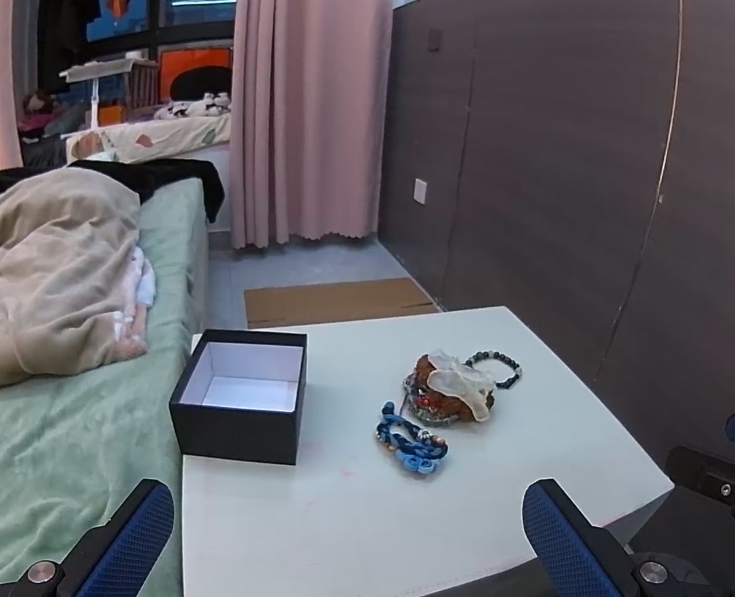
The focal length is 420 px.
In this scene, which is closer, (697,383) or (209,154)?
(697,383)

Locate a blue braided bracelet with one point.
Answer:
[411,442]

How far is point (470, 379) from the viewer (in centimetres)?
39.5

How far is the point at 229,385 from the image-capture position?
1.345 feet

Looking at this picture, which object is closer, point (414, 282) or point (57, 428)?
point (57, 428)

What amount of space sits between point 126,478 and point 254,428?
0.126 m

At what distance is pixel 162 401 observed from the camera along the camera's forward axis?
1.276 ft

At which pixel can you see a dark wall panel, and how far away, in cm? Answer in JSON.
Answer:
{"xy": [615, 160], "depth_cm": 73.7}

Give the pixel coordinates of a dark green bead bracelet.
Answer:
[499,367]

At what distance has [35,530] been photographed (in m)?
0.218

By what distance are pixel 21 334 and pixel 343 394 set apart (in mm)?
375

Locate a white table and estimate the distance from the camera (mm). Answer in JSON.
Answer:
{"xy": [343, 534], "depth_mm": 272}

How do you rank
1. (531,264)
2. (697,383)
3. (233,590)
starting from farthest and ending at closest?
(531,264), (697,383), (233,590)

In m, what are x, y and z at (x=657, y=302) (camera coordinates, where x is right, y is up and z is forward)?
(0.558, 0.015, 0.668)

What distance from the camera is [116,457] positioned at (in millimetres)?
301

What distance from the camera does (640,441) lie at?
69.3cm

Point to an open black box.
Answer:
(244, 404)

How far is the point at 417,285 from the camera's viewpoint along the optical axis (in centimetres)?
170.1

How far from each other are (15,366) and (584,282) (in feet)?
3.388

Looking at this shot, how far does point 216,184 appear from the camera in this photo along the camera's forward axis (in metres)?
1.465

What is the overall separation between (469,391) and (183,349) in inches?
14.11

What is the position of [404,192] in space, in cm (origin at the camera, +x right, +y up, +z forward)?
(16.1, 45.9, 177.0)
